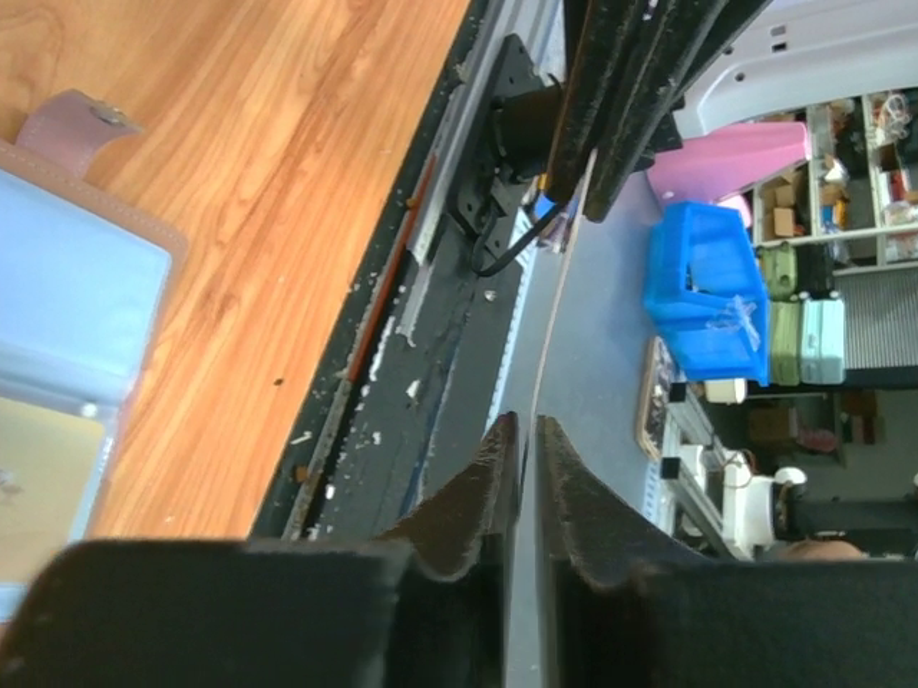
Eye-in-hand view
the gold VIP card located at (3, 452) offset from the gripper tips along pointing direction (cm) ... 1.5
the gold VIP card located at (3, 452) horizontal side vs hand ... left
